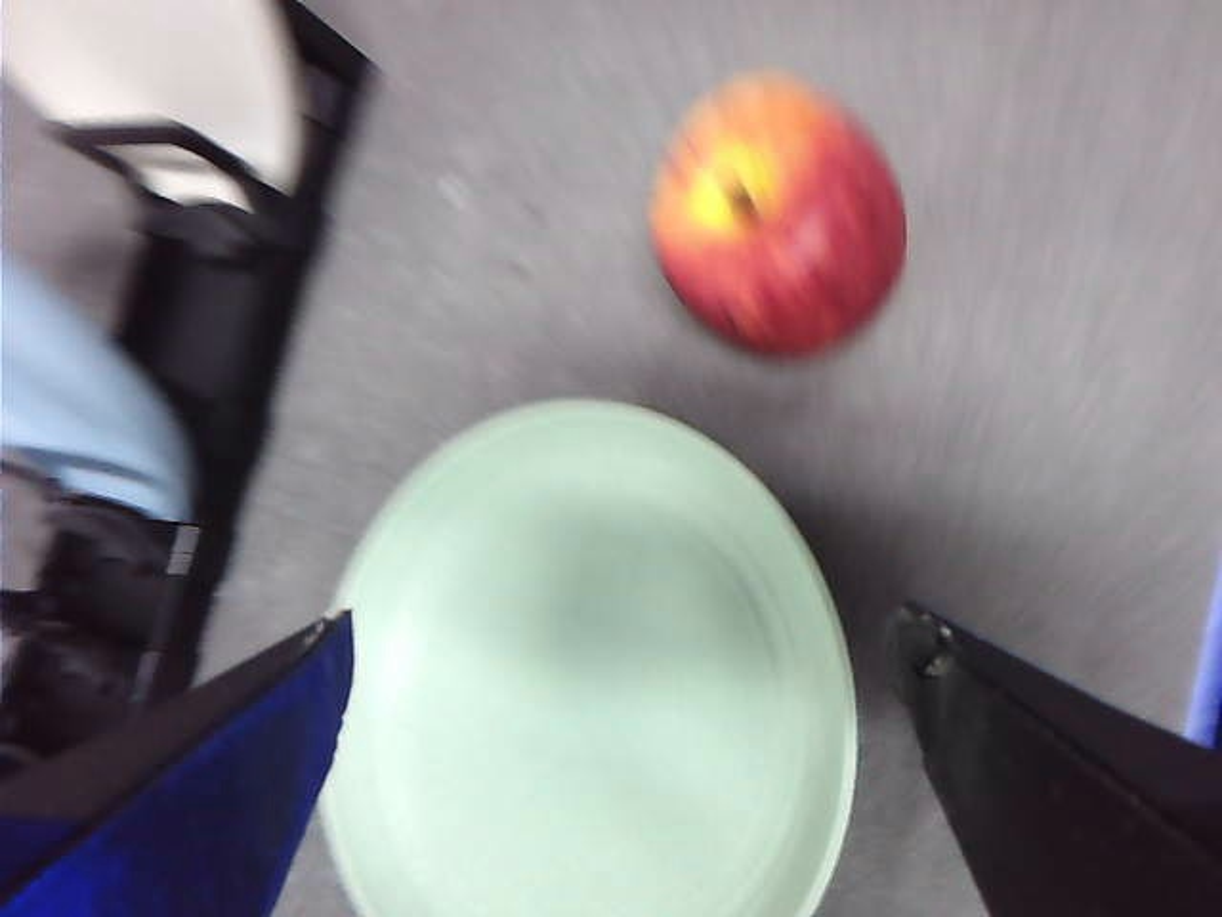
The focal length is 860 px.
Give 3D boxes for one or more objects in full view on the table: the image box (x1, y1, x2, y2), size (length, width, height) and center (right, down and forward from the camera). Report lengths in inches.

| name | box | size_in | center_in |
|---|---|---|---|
| red apple | [651, 75, 905, 353] | [4.8, 2.6, 2.5] | [1.8, -3.4, 11.2] |

